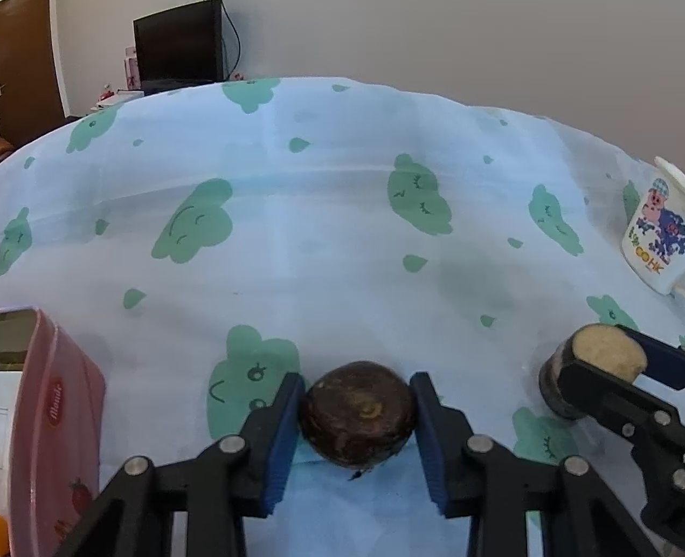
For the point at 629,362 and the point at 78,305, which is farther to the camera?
the point at 78,305

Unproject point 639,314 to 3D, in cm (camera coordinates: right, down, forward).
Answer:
(22.1, 2.3, 17.0)

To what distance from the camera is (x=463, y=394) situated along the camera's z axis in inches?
5.04

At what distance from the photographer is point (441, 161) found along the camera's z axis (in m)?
0.227

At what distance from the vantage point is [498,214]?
223 millimetres

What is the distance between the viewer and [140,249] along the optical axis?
17.2cm

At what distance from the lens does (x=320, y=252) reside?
0.583ft

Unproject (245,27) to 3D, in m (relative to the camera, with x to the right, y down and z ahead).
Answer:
(-0.461, -1.171, 1.153)

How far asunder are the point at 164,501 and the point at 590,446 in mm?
171

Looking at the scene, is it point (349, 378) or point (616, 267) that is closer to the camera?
point (349, 378)

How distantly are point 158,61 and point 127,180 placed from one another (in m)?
1.853

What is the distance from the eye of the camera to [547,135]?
241 millimetres

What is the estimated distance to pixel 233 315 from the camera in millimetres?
146

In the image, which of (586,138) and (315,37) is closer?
(586,138)

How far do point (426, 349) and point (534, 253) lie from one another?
12.2 cm

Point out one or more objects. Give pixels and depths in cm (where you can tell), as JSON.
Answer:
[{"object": "tablecloth", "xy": [311, 231], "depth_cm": 18.7}, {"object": "dark round fruit", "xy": [358, 418], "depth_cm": 9.4}, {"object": "pink box", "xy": [61, 415]}]

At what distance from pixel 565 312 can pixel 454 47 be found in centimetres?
111.2

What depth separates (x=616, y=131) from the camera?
2.410 ft
